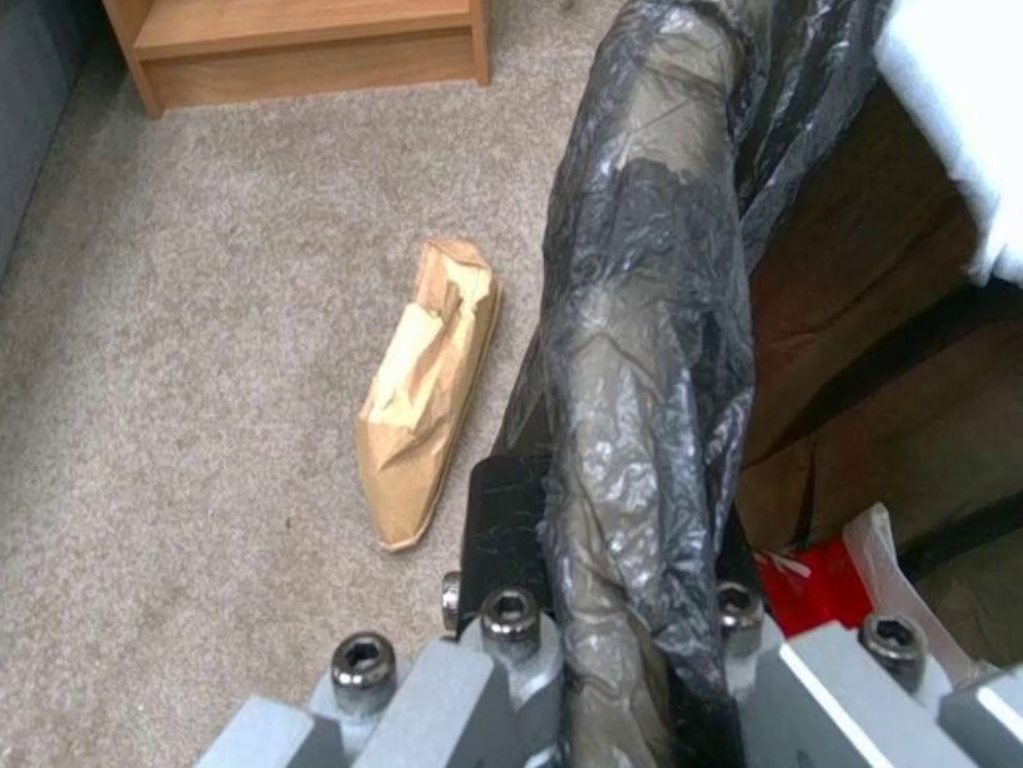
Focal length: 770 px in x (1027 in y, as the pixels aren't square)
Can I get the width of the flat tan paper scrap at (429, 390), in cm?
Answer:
7cm
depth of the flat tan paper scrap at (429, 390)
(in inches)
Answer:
21in
